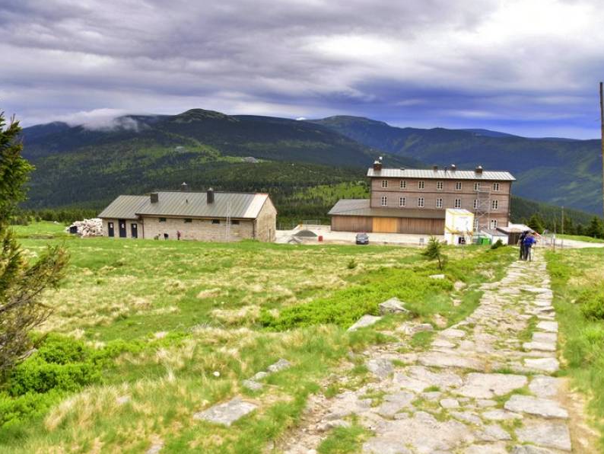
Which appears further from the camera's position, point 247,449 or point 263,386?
point 263,386

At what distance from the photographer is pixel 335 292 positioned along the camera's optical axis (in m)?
18.4

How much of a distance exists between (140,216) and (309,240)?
26.0 m

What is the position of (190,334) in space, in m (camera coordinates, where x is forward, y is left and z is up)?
(13.18, 3.29, -3.16)

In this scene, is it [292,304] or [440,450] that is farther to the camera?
[292,304]

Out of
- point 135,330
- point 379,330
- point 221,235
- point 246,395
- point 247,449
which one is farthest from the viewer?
point 221,235

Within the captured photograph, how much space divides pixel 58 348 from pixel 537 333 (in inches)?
467

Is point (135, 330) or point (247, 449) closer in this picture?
point (247, 449)

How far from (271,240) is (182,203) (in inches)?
575

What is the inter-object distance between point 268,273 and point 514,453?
2463 cm

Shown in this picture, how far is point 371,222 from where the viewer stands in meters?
79.4

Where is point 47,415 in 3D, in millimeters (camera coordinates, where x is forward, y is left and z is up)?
(6674, 3801, -2814)

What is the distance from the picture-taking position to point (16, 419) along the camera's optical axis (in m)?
6.67

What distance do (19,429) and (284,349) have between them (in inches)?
203

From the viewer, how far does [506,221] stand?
7838cm

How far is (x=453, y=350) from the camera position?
1027 centimetres

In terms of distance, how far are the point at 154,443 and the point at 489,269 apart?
22416mm

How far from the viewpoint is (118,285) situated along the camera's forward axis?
1036 inches

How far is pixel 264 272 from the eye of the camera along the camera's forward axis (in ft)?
99.3

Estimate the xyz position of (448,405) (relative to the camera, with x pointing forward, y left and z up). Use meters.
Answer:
(7.33, -2.41, -2.93)

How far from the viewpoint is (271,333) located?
40.4 ft

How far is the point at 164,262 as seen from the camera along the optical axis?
34.2 meters

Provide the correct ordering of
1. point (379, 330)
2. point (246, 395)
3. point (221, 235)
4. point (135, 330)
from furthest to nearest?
point (221, 235), point (135, 330), point (379, 330), point (246, 395)
